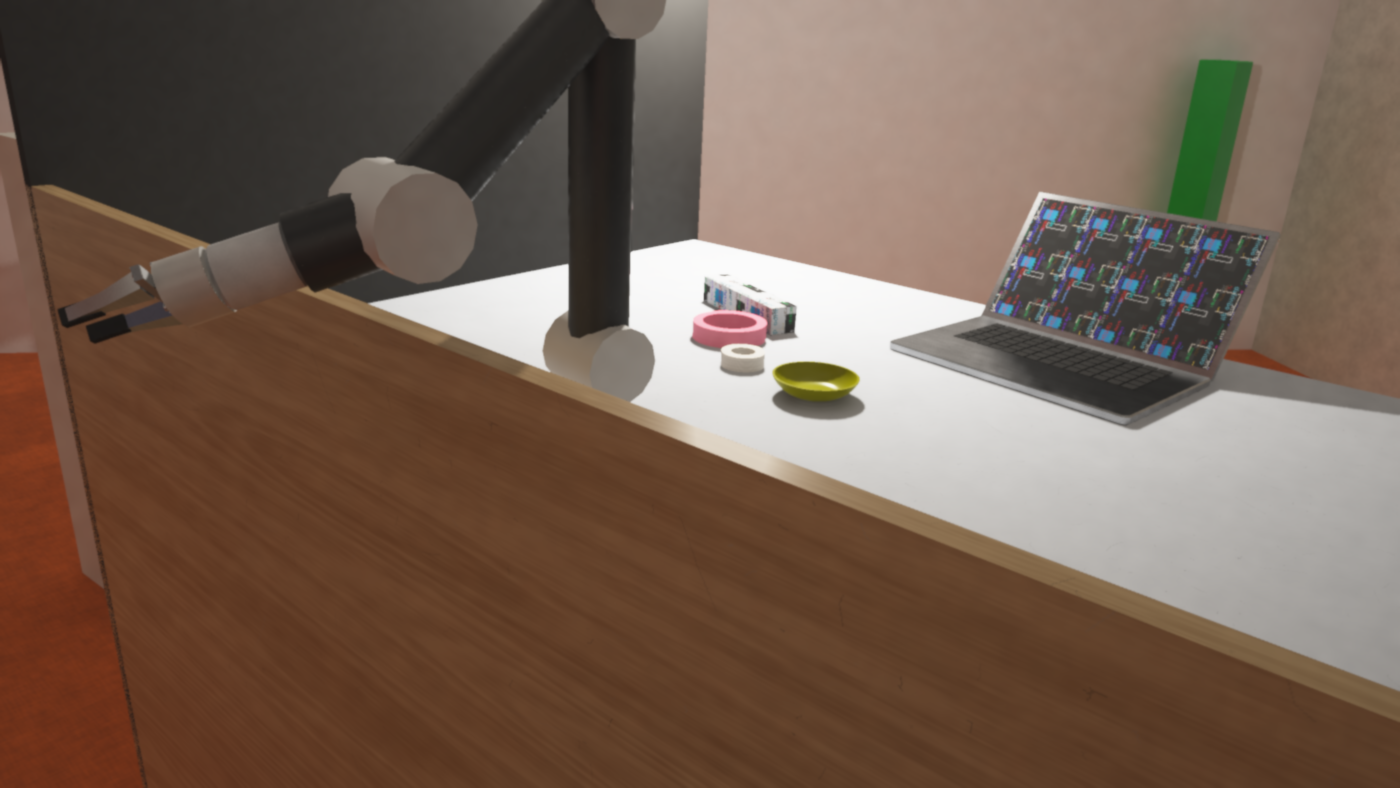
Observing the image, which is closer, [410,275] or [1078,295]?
[410,275]

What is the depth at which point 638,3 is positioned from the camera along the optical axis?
2.542ft

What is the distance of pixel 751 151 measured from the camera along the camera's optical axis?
3.865 m

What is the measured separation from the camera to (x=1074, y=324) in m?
1.410

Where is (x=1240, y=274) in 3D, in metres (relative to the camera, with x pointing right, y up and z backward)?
(0.708, 0.157, -1.292)

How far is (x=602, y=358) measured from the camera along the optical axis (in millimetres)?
858

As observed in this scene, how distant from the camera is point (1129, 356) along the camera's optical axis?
1.344 meters

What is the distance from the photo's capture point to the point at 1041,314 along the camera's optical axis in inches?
56.97

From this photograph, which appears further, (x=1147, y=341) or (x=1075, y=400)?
(x=1147, y=341)

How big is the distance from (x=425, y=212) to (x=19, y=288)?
12.618 feet

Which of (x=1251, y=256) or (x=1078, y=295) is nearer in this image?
(x=1251, y=256)

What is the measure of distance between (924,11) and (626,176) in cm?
333.1

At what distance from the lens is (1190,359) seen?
1295mm

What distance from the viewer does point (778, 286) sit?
166.5 centimetres

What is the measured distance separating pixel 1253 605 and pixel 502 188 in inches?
47.86

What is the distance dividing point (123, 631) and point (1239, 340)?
4.561 metres

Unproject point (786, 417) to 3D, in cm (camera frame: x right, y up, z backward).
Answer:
(9.8, -2.6, -111.2)
